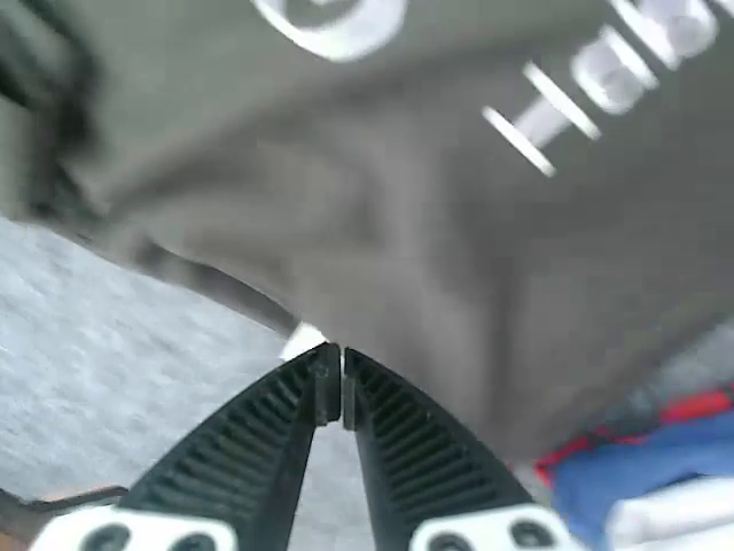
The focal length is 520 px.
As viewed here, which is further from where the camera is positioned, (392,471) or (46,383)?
(46,383)

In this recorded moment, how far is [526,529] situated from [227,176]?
12.1cm

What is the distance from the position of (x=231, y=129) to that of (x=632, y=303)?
0.133 meters

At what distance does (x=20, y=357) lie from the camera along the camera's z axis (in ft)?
0.674

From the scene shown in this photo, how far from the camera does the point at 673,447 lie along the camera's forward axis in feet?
0.562

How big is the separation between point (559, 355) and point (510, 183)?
67 millimetres

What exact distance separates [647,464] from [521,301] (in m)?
0.069

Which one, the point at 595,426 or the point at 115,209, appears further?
the point at 595,426

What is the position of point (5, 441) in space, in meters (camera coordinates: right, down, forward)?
(-0.172, 0.076, 0.238)

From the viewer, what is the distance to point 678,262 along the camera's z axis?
155mm

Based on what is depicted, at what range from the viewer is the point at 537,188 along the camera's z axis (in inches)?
5.76

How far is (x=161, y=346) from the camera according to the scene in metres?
0.194

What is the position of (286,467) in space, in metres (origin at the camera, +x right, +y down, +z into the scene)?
(-0.017, 0.035, 0.095)

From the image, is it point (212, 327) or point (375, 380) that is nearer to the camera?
point (375, 380)

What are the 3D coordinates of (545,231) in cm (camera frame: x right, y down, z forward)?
(5.0, -1.3, 15.3)

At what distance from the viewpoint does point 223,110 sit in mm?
142

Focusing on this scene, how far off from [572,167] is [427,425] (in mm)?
83

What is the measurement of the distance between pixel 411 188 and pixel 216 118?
0.058m

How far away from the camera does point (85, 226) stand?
16.7 centimetres

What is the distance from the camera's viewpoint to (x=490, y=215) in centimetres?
15.2

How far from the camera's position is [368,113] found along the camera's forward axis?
139 mm

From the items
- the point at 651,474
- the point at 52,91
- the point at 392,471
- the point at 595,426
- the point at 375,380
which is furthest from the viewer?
the point at 595,426

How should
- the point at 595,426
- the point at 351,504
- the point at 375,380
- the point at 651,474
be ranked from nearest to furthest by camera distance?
the point at 375,380
the point at 651,474
the point at 595,426
the point at 351,504
